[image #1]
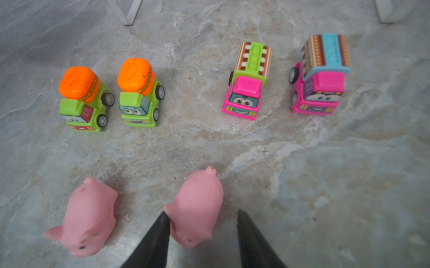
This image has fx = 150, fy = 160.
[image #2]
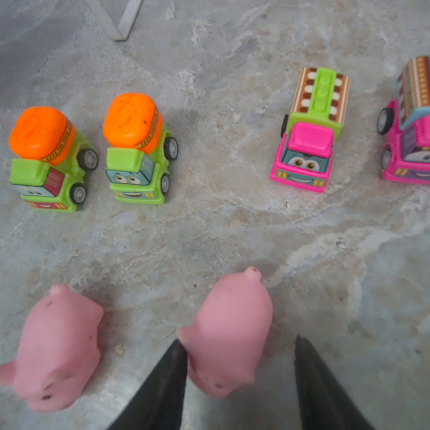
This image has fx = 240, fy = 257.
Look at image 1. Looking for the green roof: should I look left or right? Left.
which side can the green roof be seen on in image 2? Left.
